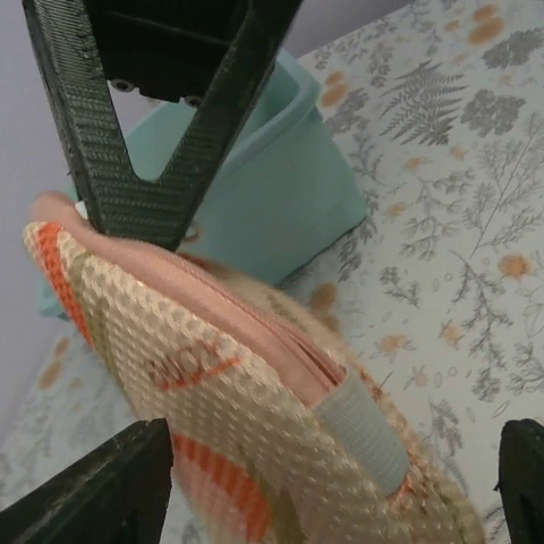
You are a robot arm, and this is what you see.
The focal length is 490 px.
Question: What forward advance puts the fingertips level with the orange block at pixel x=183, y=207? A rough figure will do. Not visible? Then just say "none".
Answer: none

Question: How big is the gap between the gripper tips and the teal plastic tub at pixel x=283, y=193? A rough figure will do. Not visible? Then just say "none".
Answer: The teal plastic tub at pixel x=283, y=193 is located 318mm from the end effector's fingertips.

